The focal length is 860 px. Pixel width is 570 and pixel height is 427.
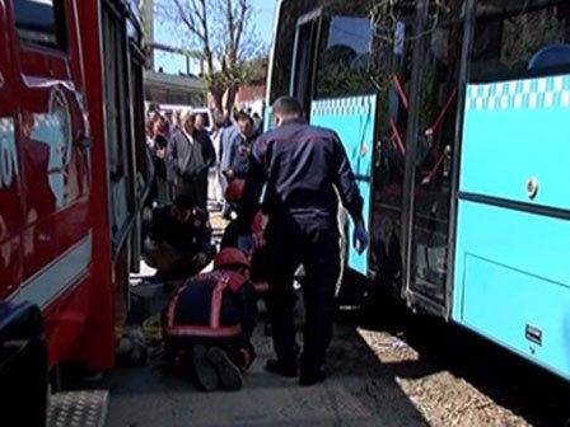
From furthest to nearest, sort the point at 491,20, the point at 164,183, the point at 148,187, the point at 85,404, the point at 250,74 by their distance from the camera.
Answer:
the point at 250,74
the point at 164,183
the point at 148,187
the point at 491,20
the point at 85,404

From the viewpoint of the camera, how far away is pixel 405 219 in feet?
17.6

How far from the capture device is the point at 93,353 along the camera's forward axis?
3814mm

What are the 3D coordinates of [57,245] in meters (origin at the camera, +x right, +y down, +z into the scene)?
(-0.80, 0.11, 3.00)

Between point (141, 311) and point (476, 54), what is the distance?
3.29 m

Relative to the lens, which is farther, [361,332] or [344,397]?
[361,332]

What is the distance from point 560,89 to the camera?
3.79 metres

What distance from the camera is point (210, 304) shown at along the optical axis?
4.96 m

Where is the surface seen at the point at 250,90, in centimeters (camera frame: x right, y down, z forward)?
(-121, -423, 2946)

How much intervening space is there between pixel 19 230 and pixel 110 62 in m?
2.68

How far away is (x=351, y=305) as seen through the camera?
7286 millimetres

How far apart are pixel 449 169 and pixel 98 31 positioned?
2100mm

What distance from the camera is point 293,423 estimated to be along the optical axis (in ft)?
15.0

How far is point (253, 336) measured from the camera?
6270 millimetres

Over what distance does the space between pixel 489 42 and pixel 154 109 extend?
10.7 metres

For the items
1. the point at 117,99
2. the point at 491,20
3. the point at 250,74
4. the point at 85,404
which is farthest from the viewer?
the point at 250,74

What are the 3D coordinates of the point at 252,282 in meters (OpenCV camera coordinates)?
(-0.22, 0.47, 5.84)

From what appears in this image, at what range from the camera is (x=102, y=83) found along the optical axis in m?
3.77

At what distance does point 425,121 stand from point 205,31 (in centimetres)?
1820

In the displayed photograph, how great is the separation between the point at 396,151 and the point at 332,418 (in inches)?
72.0

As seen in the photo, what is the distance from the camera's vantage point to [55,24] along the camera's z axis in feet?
10.5

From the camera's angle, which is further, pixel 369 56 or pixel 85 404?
pixel 369 56

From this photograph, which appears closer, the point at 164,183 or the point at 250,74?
the point at 164,183
